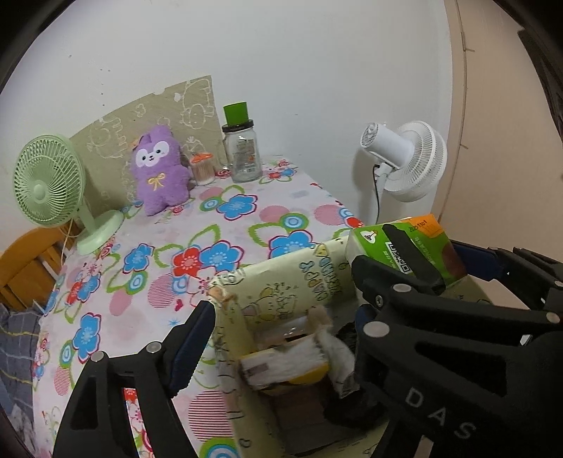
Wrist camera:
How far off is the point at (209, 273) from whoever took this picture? 295 mm
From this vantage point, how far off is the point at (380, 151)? 556 mm
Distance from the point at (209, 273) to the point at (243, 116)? 340 mm
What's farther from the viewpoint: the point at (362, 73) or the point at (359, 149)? The point at (359, 149)
